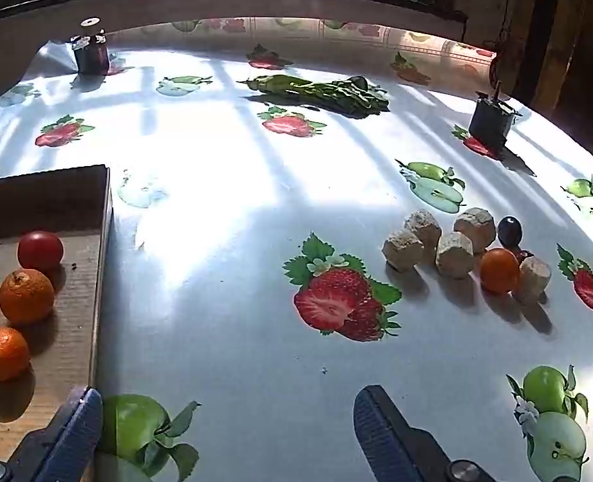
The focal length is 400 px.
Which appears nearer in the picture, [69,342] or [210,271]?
[69,342]

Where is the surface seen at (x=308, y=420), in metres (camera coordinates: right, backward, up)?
(0.008, -0.186, -0.090)

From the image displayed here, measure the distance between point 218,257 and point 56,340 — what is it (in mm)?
120

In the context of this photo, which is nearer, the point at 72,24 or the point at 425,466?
the point at 425,466

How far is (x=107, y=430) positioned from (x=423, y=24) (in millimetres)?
1522

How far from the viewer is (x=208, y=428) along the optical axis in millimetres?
175

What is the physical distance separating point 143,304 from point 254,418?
0.099 meters

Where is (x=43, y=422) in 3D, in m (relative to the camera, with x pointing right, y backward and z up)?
(-0.125, -0.154, -0.091)

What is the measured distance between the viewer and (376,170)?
1.259 feet

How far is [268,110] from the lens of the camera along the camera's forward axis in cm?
46.9

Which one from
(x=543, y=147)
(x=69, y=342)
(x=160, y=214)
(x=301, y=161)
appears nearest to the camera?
(x=69, y=342)

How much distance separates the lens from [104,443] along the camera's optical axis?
0.158 meters

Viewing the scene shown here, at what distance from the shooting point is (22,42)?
99.4 cm

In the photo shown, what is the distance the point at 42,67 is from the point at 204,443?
66.2 centimetres

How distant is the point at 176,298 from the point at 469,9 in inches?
61.51

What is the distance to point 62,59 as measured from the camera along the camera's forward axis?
55.6cm

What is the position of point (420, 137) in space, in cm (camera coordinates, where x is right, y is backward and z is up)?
(15.7, -47.0, 13.0)

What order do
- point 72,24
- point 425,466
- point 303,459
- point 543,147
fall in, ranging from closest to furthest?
point 425,466
point 303,459
point 543,147
point 72,24

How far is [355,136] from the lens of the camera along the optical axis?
43.9 centimetres

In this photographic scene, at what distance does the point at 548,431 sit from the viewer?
7.59 inches

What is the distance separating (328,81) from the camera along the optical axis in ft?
1.940

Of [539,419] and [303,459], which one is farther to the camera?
[539,419]

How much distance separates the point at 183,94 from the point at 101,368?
0.402 metres
